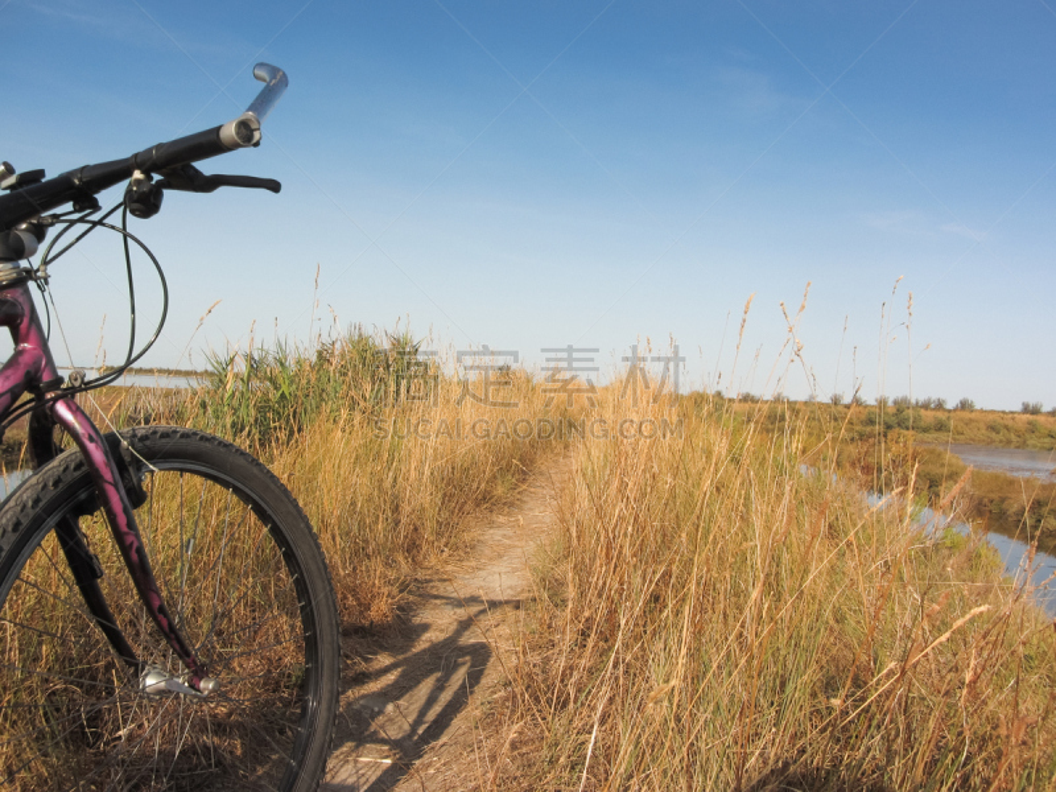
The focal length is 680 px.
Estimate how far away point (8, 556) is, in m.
0.597
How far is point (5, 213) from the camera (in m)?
0.618
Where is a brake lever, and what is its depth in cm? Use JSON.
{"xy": [211, 182], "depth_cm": 62.9}
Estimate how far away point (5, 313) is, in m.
0.625
